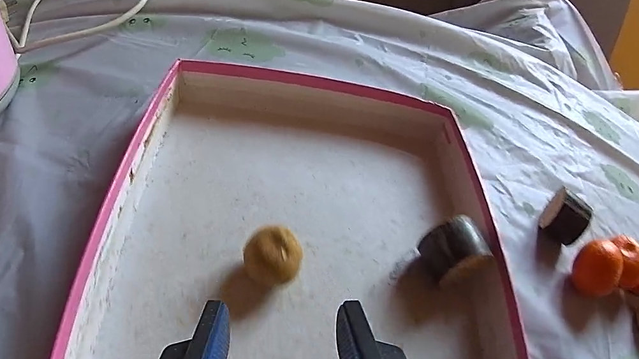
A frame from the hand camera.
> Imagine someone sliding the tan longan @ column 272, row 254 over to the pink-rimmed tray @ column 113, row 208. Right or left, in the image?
Left.
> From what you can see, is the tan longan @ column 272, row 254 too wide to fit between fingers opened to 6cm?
No.
